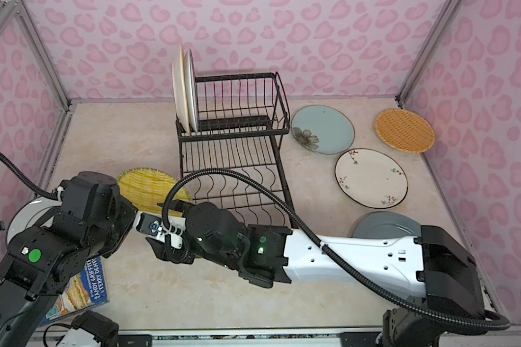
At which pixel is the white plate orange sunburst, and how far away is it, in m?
(193, 109), 0.927 m
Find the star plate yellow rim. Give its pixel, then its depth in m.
(178, 71), 0.725 m
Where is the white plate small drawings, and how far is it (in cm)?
(368, 177), 102.4 cm
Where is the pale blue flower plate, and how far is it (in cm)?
(324, 129), 113.2 cm
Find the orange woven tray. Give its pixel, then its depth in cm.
(406, 131), 112.7 cm
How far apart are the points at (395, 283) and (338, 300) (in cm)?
43.0
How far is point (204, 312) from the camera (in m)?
0.808
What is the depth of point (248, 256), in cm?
54.2
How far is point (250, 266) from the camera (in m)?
0.535
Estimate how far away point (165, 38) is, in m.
1.085
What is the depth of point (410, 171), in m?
1.043
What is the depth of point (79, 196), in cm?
48.0
